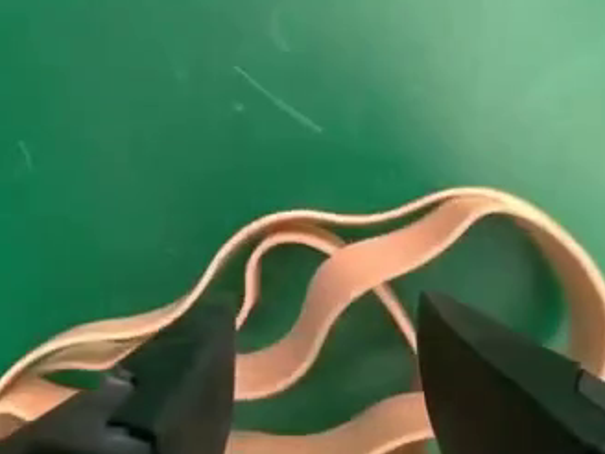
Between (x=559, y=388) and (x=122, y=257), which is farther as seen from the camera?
(x=122, y=257)

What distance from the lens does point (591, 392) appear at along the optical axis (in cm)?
6.9

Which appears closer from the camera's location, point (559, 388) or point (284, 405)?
point (559, 388)

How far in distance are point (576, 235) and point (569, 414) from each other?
83mm

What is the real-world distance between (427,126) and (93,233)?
0.285 feet

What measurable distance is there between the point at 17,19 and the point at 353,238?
0.099 meters

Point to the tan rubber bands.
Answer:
(425, 250)

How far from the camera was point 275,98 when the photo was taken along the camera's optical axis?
5.57 inches

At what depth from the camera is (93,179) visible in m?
0.150

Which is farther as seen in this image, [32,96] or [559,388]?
[32,96]

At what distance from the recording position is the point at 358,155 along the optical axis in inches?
5.58

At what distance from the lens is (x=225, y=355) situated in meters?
0.090

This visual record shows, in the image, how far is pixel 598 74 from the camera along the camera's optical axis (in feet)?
0.438

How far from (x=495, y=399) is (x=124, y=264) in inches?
3.99

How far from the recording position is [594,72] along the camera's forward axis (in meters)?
0.133

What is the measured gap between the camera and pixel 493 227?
141 millimetres

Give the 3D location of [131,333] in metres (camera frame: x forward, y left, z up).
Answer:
(0.148, 0.043, -0.026)

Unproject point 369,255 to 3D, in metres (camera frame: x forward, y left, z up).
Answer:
(0.138, -0.015, -0.006)
